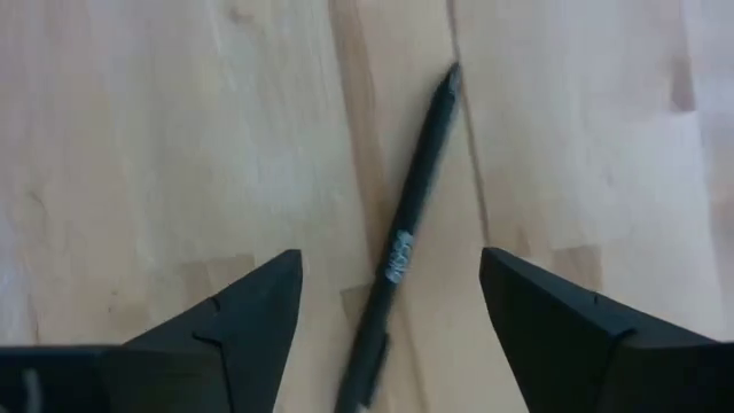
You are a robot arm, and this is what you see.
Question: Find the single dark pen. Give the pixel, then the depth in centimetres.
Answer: x=408, y=240, 13.6cm

